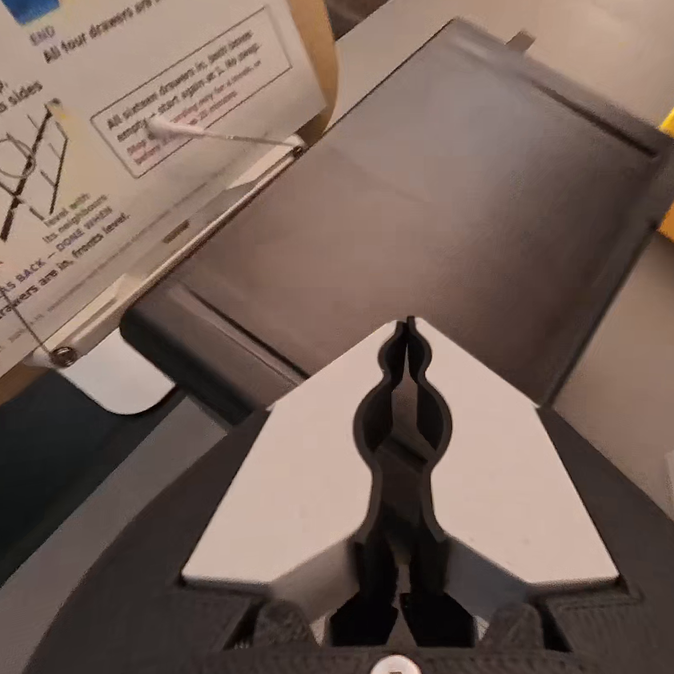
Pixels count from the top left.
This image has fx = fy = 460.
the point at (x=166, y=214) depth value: 29.5 centimeters
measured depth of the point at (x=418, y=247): 20.6 centimeters
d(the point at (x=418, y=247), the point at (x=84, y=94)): 17.6 centimeters
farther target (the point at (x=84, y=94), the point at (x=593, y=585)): The point at (x=84, y=94)
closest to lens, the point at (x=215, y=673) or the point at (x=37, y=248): The point at (x=215, y=673)
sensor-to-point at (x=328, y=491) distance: 7.8 centimeters
